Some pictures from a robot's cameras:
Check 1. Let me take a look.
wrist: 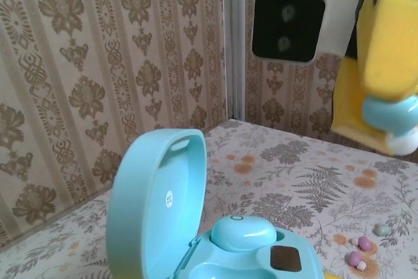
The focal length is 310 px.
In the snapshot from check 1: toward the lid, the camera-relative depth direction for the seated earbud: closer
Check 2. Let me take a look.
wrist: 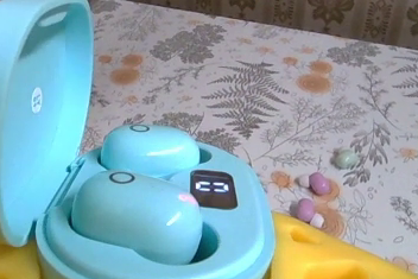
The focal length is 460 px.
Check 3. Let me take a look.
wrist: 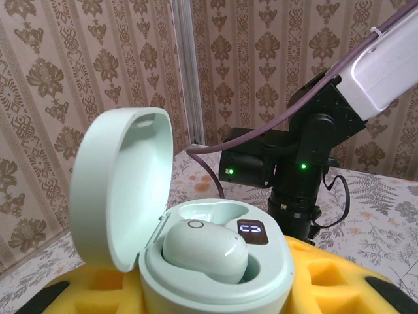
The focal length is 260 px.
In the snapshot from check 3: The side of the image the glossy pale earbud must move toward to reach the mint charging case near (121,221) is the left.
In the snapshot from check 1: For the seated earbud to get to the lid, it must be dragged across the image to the left.
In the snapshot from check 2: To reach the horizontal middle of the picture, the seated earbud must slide right.
